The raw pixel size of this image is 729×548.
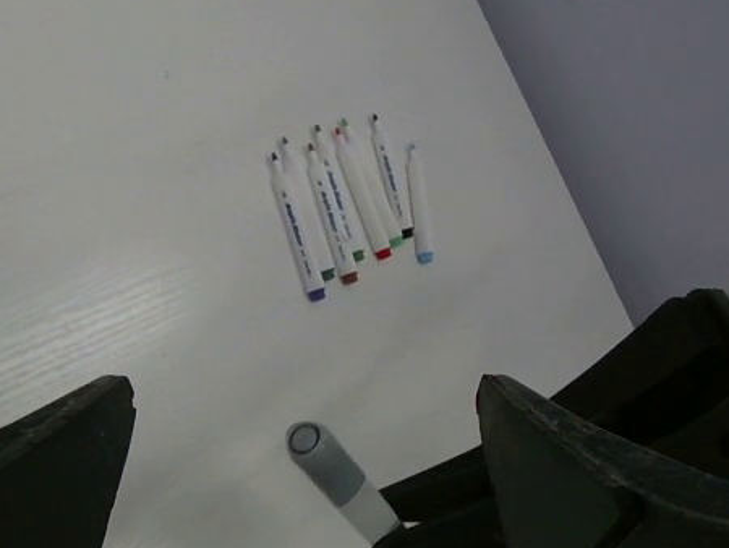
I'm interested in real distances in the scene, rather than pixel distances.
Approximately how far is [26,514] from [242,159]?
37.3cm

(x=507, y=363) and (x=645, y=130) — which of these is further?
(x=645, y=130)

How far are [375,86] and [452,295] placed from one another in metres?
0.196

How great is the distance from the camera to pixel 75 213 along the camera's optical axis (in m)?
0.351

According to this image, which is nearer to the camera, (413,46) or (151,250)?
(151,250)

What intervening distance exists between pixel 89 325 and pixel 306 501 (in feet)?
0.568

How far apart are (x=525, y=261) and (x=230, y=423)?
1.243 feet

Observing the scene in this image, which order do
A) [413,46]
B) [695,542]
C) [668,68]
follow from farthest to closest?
[668,68] → [413,46] → [695,542]

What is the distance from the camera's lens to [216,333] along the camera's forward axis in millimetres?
388

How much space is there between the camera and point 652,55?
0.708m

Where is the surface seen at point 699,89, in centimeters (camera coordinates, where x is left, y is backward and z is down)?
(-35.0, -69.4, -19.2)

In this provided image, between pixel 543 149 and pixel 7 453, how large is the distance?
0.724 meters

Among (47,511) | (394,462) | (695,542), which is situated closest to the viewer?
(695,542)

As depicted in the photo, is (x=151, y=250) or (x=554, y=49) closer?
(x=151, y=250)

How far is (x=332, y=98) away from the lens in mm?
528

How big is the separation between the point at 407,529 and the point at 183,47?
1.196 feet

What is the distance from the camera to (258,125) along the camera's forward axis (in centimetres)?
46.4

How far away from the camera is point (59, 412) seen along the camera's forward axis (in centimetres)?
11.1

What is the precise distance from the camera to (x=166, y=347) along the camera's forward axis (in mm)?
363

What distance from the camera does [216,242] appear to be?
0.409 metres

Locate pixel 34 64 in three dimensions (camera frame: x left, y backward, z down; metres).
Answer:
(0.191, -0.362, -0.121)

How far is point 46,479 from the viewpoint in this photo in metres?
0.100

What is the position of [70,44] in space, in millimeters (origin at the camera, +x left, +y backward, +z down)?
(178, -382, -139)
